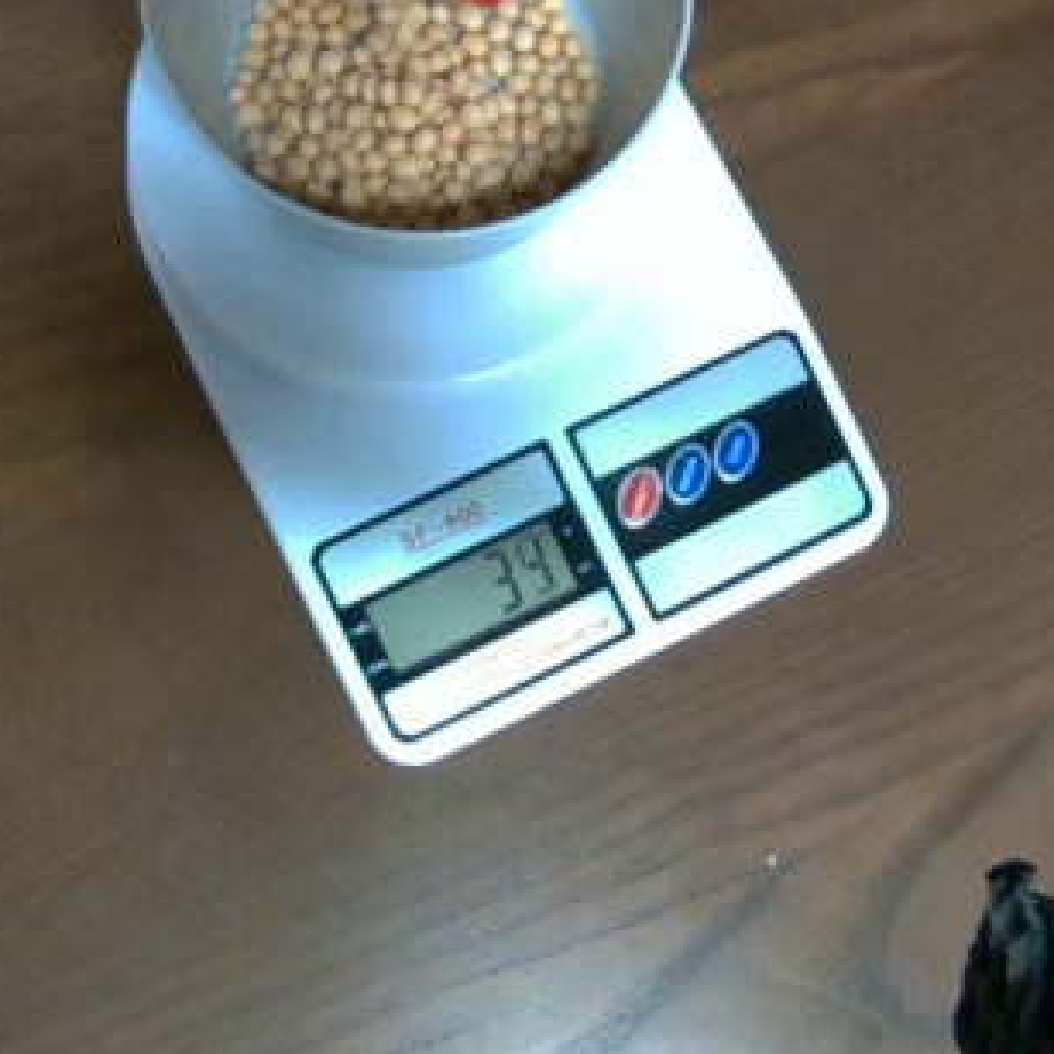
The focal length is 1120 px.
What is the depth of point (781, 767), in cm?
30.3
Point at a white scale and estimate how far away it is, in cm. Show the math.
Pixel: (547, 437)
Opposite edges: (227, 434), (735, 192)
Size in pixels = √((735 − 227)² + (434 − 192)²) = 563 px
Real size ≈ 15.1 cm
Distance from the camera = focal length × real size / size in pixels = 1120 × 15.1 / 563 = 30.0 cm
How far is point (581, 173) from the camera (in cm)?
27.6
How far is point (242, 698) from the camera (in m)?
0.299
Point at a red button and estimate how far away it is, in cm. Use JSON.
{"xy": [643, 489], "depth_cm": 29.2}
